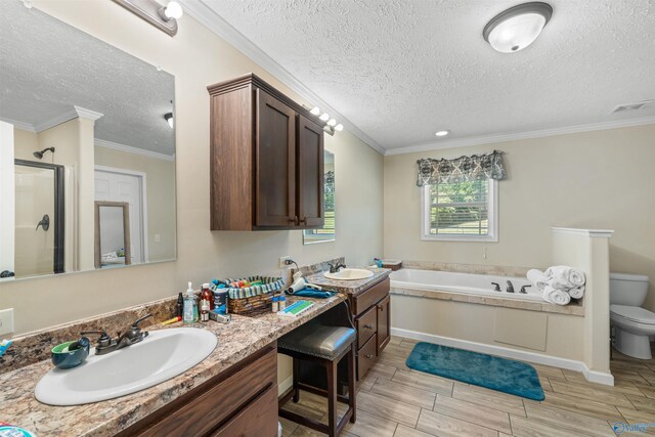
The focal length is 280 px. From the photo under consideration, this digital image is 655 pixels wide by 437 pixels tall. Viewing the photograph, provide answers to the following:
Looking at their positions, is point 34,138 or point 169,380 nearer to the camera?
point 169,380

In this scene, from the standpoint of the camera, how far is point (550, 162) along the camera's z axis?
350cm

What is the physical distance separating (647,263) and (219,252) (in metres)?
4.37

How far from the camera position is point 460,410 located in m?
2.03

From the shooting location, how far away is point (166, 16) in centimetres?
139

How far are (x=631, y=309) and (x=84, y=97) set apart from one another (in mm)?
4550

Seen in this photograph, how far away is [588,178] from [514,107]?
1.45 m

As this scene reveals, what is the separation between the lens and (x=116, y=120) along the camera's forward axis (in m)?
1.26

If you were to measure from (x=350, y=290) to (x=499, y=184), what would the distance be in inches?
115

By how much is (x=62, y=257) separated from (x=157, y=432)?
2.49 ft

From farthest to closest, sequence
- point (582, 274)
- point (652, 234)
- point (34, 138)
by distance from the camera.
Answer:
point (652, 234)
point (582, 274)
point (34, 138)

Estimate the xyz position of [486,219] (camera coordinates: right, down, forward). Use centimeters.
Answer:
(219, 1, 387)

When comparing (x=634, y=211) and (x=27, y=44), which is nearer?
(x=27, y=44)

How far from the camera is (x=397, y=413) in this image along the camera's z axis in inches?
78.8

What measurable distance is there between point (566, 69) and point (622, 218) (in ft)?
7.15

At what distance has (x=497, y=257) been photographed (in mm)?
3758

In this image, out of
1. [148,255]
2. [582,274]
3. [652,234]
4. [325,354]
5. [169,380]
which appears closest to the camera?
[169,380]

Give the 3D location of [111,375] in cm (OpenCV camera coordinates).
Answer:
(-76, 55, 99)

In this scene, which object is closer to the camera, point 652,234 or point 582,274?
point 582,274

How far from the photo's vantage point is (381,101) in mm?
2691

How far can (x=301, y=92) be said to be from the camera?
2416 millimetres

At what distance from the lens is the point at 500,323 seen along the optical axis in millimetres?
2865

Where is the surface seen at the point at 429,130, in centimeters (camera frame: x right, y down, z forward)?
(128, -111, 353)
